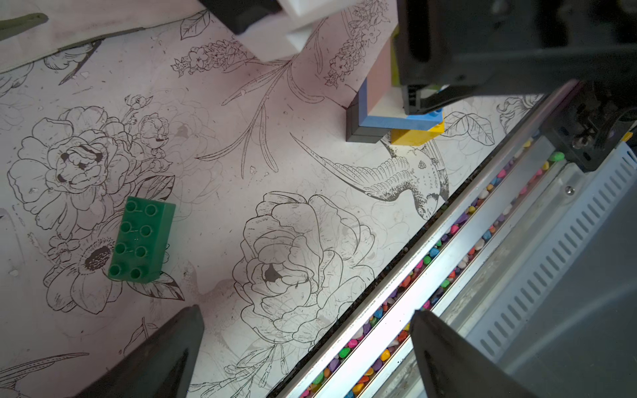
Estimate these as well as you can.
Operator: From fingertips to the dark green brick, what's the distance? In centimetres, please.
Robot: 16.2cm
